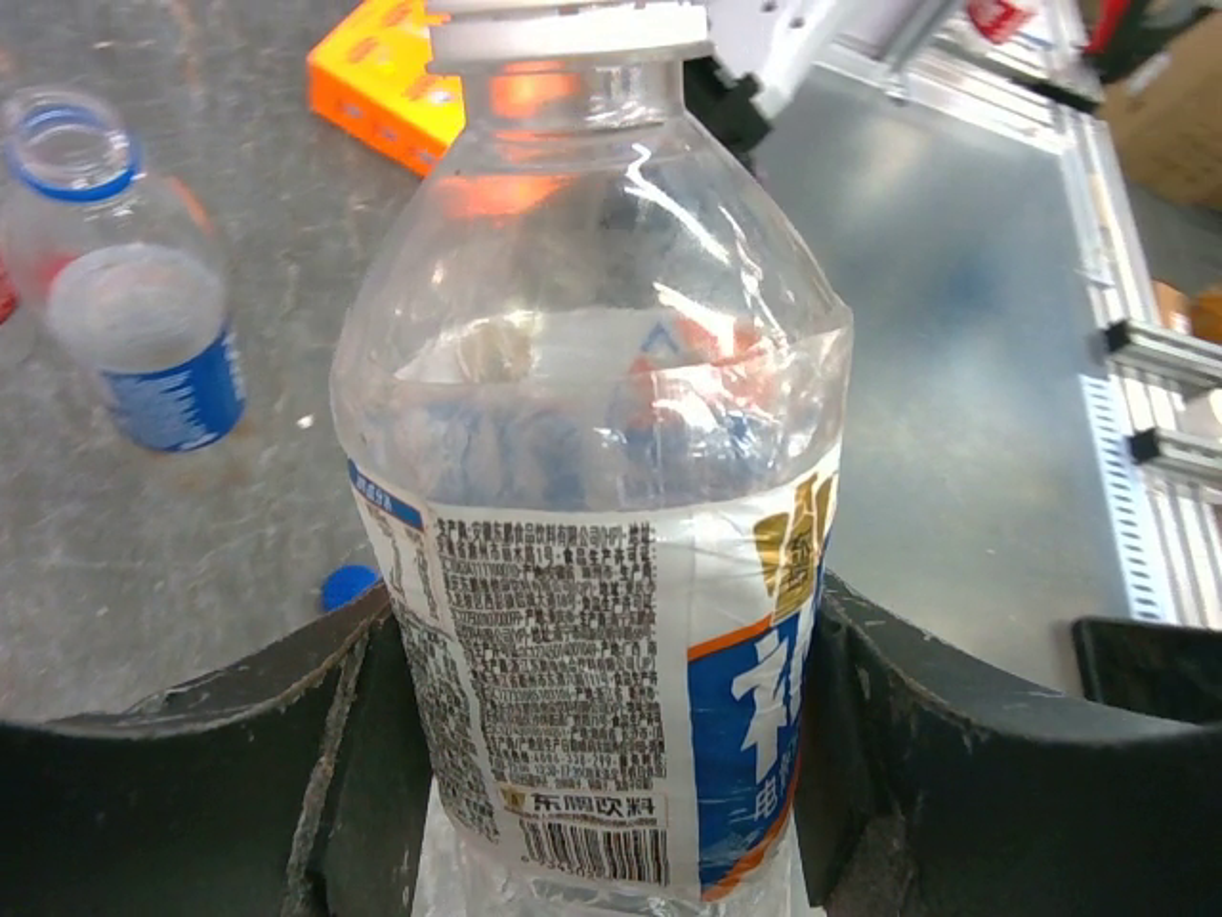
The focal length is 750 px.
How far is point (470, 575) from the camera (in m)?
0.082
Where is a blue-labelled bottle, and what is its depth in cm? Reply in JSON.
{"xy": [107, 243], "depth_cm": 22.9}
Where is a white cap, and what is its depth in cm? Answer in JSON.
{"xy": [485, 29], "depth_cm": 8.0}
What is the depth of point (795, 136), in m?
0.663
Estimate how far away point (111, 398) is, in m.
0.290
